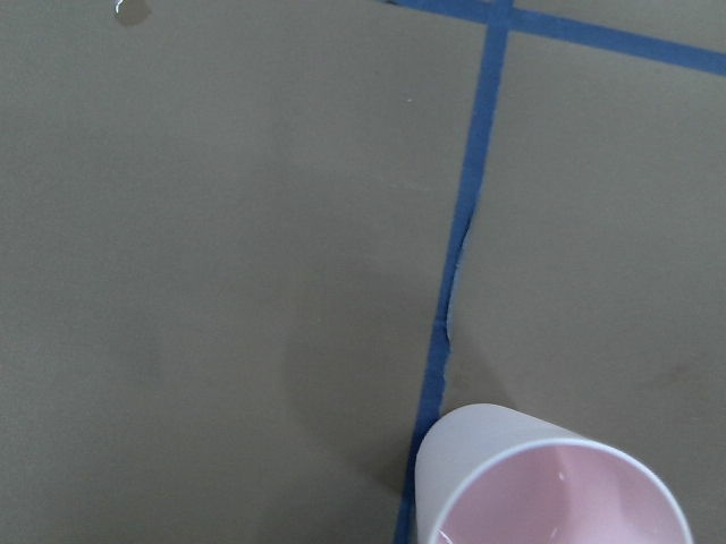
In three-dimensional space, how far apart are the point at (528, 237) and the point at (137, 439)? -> 18.7 cm
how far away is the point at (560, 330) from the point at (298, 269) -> 11.6 cm
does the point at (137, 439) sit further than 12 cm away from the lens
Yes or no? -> Yes
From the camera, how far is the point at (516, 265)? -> 22.8 cm
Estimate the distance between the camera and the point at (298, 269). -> 22.5 cm
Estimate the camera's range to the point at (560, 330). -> 22.9 cm
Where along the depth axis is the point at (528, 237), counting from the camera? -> 22.8 cm
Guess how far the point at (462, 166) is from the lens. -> 22.7 cm
